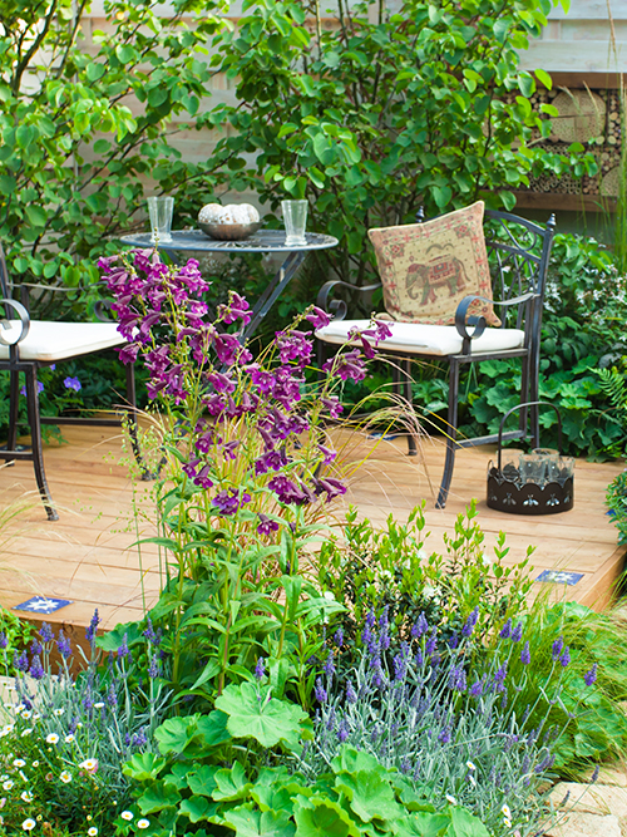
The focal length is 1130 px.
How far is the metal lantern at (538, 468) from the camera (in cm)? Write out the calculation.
Opposite edges: (530, 402), (530, 514)
Actual span ≈ 37.3 cm
Apparent span = 514 − 402 = 112 px
Depth = focal length × actual span ÷ apparent span = 1130 × 37.3 ÷ 112 = 376.3 cm
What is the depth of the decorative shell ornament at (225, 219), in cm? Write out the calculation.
Opposite edges: (198, 222), (261, 222)
Actual span ≈ 23.8 cm
Apparent span = 261 − 198 = 63 px
Depth = focal length × actual span ÷ apparent span = 1130 × 23.8 ÷ 63 = 426.9 cm
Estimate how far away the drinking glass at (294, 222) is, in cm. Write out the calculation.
Opposite edges: (294, 199), (294, 246)
Actual span ≈ 17.3 cm
Apparent span = 246 − 199 = 47 px
Depth = focal length × actual span ÷ apparent span = 1130 × 17.3 ÷ 47 = 415.9 cm
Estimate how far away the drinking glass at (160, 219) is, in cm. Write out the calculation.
Opposite edges: (160, 196), (165, 241)
Actual span ≈ 17.0 cm
Apparent span = √((165 − 160)² + (241 − 196)²) = 45 px
Depth = focal length × actual span ÷ apparent span = 1130 × 17.0 ÷ 45 = 426.9 cm
